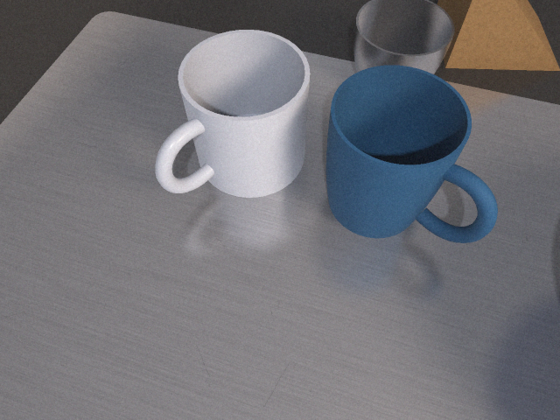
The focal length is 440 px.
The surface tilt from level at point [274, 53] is 90°.
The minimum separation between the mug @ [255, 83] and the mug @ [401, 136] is 1.9 centimetres.
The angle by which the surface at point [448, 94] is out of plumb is 1°.
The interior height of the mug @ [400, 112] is 8.4 centimetres.
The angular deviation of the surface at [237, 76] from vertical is 0°.
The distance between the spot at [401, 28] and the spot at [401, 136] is 12.0 centimetres.
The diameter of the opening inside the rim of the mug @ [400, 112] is 7.1 centimetres.
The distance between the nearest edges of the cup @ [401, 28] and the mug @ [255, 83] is 6.1 centimetres.
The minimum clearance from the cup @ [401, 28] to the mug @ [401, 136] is 4.7 centimetres.
